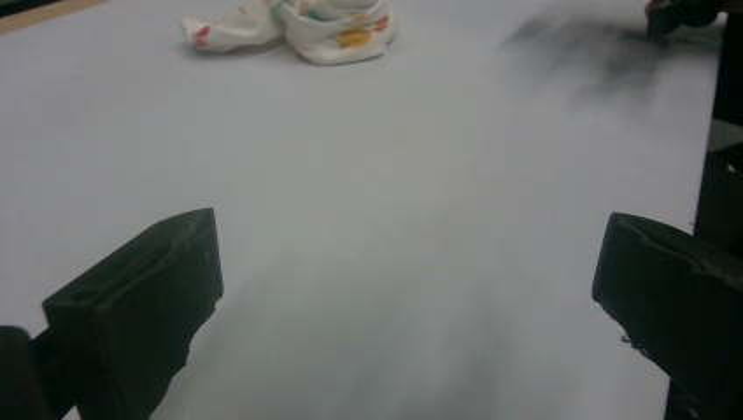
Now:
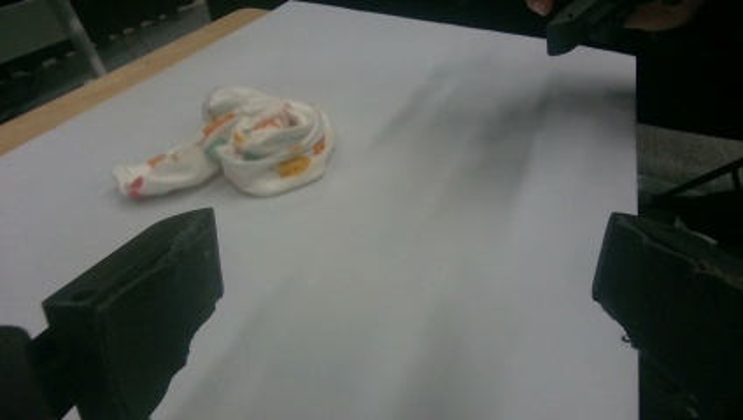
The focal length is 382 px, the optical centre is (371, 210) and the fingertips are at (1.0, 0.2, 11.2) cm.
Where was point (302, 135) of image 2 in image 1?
[367, 5]
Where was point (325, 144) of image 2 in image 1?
[388, 24]
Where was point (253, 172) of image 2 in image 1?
[315, 35]
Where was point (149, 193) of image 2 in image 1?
[214, 45]
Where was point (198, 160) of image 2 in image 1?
[264, 18]
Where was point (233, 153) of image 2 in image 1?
[299, 12]
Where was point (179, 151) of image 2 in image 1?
[247, 4]
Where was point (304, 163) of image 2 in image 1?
[364, 37]
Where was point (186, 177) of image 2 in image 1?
[250, 33]
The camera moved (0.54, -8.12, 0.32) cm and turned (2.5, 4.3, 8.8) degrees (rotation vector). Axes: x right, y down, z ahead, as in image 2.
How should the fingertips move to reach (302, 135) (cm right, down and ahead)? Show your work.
In image 1: (367, 5)
Lens distortion: small
Without the rotation = (367, 5) rotated by (-2.5, -4.3, -8.8) degrees = (309, 30)
Parallax in y = 30 - 135 = -105 px
Pixels from centre = 30 - 210 = -180 px
Depth = (focal length · move down - pixels from centre · move ahead) / parallax = (382 · (-8.12) - (-180) · 0.32) / (-105) = (-3101.84 - (-57.6)) / (-105) = -3044.24 / (-105) = 29.0 cm
Right of the camera = (x - centre x) · depth / focal length = (302 - 371) · 29.0 / 382 = -5.2 cm
Down from the camera = (y - centre y) · depth / focal length = (135 - 210) · 29.0 / 382 = -5.7 cm
Offset = (right, down, depth) - fingertips = (-5.2, -5.7, 29.0) - (1.0, 0.2, 11.2) = (-6.2, -5.9, 17.8) cm
Would closing now pinch that exact spot? no
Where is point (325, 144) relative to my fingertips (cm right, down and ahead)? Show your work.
In image 1: (388, 24)
Lens distortion: small
Without the rotation = (388, 24) rotated by (-2.5, -4.3, -8.8) degrees = (332, 46)
Parallax in y = 46 - 144 = -98 px
Pixels from centre = 46 - 210 = -164 px
Depth = (focal length · move down - pixels from centre · move ahead) / parallax = (382 · (-8.12) - (-164) · 0.32) / (-98) = (-3101.84 - (-52.48)) / (-98) = -3049.36 / (-98) = 31.1 cm
Right of the camera = (x - centre x) · depth / focal length = (325 - 371) · 31.1 / 382 = -3.7 cm
Down from the camera = (y - centre y) · depth / focal length = (144 - 210) · 31.1 / 382 = -5.4 cm
Offset = (right, down, depth) - fingertips = (-3.7, -5.4, 31.1) - (1.0, 0.2, 11.2) = (-4.7, -5.6, 19.9) cm
Would closing now pinch that exact spot? no
